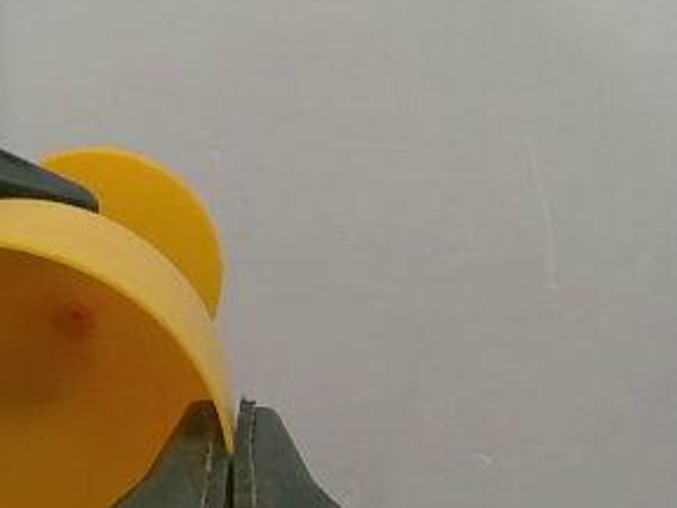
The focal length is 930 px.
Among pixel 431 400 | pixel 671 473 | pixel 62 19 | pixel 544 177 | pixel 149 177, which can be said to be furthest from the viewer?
pixel 62 19

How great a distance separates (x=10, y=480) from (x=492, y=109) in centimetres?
29.2

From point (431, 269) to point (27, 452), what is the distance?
27.6 cm

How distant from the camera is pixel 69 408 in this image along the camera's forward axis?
166 mm

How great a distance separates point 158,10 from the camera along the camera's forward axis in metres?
0.510

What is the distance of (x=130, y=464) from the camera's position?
163mm

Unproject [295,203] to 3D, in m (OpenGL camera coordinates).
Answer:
(-0.022, 0.025, -0.460)

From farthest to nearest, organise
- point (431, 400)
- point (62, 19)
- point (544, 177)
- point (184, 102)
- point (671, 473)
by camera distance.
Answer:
point (62, 19)
point (184, 102)
point (431, 400)
point (544, 177)
point (671, 473)

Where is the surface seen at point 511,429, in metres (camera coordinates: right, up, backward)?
(0.072, -0.075, -0.396)

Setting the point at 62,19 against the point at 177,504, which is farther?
the point at 62,19

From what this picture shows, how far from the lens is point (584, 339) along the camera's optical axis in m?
0.381

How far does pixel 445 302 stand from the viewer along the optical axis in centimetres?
41.4

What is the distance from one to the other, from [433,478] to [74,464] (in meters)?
0.276

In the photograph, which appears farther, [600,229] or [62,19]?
[62,19]

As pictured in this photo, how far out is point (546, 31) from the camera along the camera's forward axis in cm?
39.1

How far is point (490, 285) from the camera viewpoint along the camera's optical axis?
1.322 feet

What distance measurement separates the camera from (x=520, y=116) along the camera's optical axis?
15.62 inches

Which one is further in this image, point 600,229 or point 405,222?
point 405,222

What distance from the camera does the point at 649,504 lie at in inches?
14.36

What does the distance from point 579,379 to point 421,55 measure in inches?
6.17

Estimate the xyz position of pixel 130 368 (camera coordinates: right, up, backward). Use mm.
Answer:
(-38, -21, -166)

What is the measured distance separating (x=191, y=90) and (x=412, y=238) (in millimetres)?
156

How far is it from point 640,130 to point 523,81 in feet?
0.174
